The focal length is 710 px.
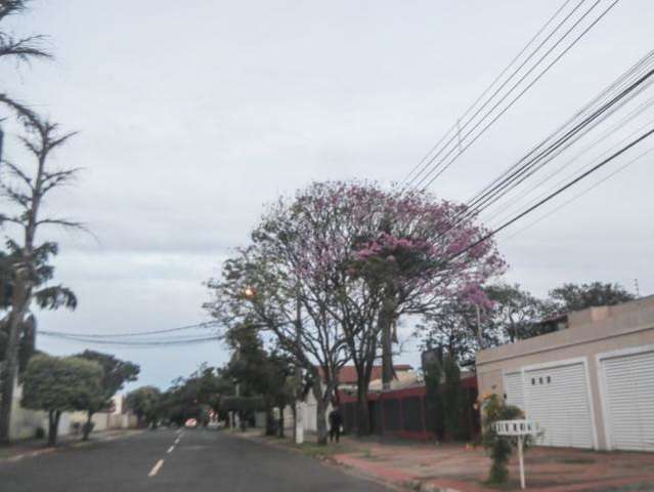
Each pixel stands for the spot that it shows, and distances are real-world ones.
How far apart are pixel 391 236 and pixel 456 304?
5205 millimetres

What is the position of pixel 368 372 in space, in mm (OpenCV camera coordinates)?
(2049, 6172, 34531)

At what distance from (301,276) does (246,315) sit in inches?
110

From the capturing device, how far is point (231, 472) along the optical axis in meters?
17.6

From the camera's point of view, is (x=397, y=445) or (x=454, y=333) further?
(x=454, y=333)

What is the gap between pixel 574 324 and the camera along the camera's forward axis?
21188mm

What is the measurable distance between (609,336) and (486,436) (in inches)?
285

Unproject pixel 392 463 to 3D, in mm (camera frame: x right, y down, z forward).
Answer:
(1782, 5915, 19234)

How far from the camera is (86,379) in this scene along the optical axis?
35.2m

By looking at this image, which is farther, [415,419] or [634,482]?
[415,419]

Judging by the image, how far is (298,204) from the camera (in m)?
27.8

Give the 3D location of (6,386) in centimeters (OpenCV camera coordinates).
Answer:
(-1447, 636, 3194)

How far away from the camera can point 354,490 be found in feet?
44.8

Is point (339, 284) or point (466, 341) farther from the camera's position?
point (466, 341)

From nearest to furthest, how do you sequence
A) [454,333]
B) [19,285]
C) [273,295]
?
[273,295]
[19,285]
[454,333]

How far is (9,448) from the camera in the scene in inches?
1236

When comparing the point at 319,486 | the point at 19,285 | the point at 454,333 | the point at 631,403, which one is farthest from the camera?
the point at 454,333

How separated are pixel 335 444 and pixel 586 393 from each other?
12.5 meters

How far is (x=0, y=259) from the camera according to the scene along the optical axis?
97.9 feet

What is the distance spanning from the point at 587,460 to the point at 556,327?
9.32m

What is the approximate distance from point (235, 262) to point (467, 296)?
959cm

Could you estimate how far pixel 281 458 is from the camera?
2303cm

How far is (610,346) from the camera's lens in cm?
1809
